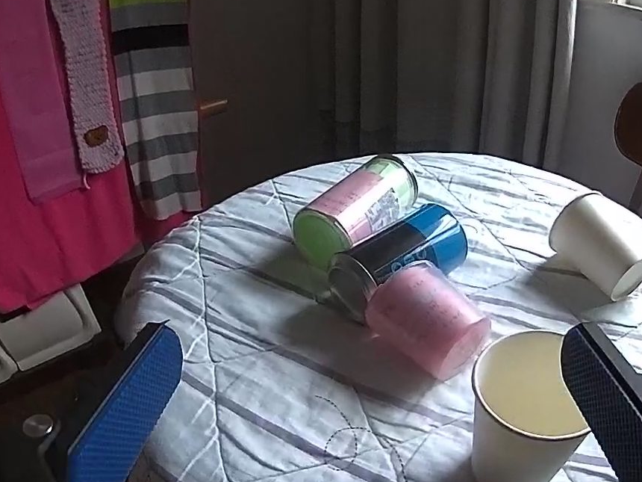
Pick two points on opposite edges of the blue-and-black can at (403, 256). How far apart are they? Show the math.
Real span: about 11.9 cm
Opposite edges: (336, 296), (460, 224)
Apparent span = sqrt((460 - 336)^2 + (296 - 224)^2) = 143 px
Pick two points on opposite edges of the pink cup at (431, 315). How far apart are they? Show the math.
Real span: about 5.8 cm
Opposite edges: (398, 349), (457, 289)
Apparent span = sqrt((457 - 398)^2 + (349 - 289)^2) = 84 px
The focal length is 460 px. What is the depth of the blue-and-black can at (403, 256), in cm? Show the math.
Depth = focal length * real span / apparent span = 460 * 11.9 / 143 = 38.3 cm
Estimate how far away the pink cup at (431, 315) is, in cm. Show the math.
Depth = focal length * real span / apparent span = 460 * 5.8 / 84 = 31.8 cm
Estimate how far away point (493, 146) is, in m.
1.061
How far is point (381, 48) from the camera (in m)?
1.249
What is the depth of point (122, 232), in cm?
102.9
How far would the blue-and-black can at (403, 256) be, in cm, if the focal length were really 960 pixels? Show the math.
Depth = focal length * real span / apparent span = 960 * 11.9 / 143 = 79.9 cm
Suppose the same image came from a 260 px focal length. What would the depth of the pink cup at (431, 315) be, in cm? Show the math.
Depth = focal length * real span / apparent span = 260 * 5.8 / 84 = 18.0 cm
